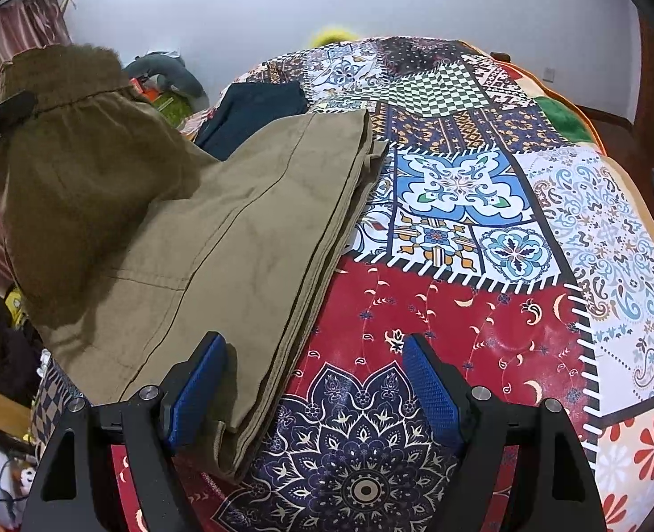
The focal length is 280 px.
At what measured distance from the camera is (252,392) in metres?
0.10

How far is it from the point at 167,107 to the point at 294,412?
178.2 cm

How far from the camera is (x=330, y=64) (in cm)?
58.0

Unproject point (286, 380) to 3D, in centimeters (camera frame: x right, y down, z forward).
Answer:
(-1.8, 5.2, 11.6)

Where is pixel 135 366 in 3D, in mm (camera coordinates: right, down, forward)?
(-99, 53, 110)

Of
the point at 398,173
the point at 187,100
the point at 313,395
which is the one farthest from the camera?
the point at 187,100

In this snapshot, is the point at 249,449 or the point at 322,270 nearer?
the point at 249,449

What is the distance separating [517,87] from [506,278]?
0.39m

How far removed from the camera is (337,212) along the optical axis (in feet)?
0.57

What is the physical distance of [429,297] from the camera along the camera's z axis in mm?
154

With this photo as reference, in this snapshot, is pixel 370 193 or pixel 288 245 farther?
pixel 370 193

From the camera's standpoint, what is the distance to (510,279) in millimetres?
158

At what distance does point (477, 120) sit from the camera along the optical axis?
0.31 metres

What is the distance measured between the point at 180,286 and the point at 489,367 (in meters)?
0.18

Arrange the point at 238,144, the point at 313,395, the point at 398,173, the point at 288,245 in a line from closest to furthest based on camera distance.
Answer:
the point at 313,395
the point at 288,245
the point at 398,173
the point at 238,144

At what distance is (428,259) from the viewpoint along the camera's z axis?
0.17m

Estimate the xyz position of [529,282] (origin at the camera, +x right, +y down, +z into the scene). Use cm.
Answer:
(13.8, 1.1, 14.9)

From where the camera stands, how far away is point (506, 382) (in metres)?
0.12

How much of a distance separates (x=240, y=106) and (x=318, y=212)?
482mm

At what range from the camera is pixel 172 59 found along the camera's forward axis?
1.09m

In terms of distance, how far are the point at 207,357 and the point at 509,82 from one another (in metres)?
0.55

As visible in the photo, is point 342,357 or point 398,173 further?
point 398,173

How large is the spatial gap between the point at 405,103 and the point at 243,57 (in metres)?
1.37
